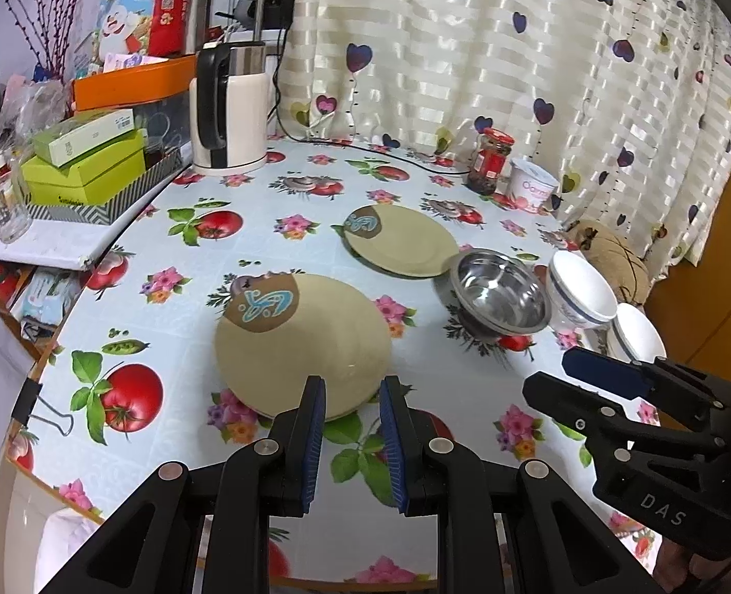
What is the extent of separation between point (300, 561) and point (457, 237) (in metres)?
0.44

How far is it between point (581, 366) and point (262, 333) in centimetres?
24.4

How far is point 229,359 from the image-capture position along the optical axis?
0.23m

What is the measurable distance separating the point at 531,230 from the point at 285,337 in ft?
1.63

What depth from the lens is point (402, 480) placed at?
2.73 inches

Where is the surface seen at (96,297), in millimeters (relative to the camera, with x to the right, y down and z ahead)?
(-301, -2, 261)

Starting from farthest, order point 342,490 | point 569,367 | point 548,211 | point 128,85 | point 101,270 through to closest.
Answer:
point 548,211 → point 128,85 → point 101,270 → point 342,490 → point 569,367

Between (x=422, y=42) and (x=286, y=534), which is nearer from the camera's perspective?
(x=286, y=534)

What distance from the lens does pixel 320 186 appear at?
19.26 inches

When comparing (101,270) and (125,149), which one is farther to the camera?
(125,149)

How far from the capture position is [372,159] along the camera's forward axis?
0.62 m

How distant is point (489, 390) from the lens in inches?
10.90

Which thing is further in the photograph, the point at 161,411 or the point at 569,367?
the point at 161,411

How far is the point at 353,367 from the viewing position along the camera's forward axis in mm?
262

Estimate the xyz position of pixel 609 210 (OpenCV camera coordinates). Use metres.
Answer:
(0.761, -0.274, 0.743)

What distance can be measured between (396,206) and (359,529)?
1.304ft

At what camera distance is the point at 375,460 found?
0.22 meters

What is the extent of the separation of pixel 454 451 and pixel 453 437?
190 mm

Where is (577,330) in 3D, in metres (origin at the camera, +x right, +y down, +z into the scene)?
(0.290, 0.043, 0.362)

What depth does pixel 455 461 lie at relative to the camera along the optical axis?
0.07 metres

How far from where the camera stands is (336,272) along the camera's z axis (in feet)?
1.16

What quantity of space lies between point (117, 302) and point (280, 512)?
1.064ft

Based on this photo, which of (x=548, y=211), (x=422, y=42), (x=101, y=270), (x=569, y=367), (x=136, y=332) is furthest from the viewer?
(x=548, y=211)
